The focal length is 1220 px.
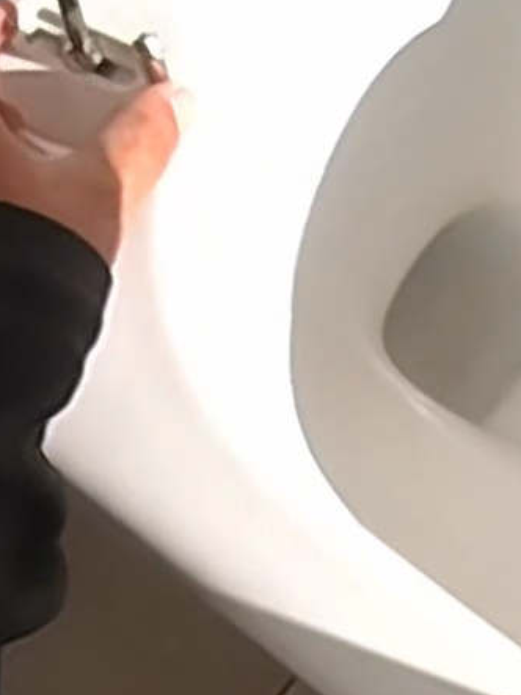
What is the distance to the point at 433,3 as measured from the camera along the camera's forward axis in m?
0.447

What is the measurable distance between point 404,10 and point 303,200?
7.8 cm

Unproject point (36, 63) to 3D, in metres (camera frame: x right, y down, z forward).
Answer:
(-0.066, -0.084, 0.366)

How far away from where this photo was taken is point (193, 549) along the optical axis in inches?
12.89

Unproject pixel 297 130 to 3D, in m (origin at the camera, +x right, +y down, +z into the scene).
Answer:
(0.014, -0.079, 0.443)

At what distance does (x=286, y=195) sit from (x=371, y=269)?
0.277 feet

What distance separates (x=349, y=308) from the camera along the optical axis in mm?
506

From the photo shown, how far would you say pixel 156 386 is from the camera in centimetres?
33.9

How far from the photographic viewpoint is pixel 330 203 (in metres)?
0.503

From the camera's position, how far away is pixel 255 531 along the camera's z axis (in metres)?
0.330

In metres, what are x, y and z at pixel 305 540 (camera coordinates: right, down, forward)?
(0.012, 0.053, 0.333)

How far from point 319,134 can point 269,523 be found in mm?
171

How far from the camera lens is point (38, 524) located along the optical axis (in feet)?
0.877

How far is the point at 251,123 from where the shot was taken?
1.431ft

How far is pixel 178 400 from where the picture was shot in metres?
0.340

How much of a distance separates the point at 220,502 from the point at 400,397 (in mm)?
194

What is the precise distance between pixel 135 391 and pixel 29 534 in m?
0.078
